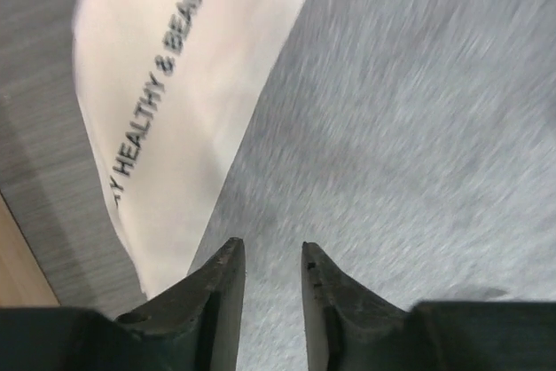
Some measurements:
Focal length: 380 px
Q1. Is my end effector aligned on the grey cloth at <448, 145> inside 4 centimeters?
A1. No.

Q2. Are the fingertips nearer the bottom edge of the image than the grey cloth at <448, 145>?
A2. Yes.

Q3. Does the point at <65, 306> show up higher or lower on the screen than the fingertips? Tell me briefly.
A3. The point at <65, 306> is lower in the photo.

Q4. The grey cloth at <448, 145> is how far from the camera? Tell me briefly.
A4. Approximately 17.4 centimeters.

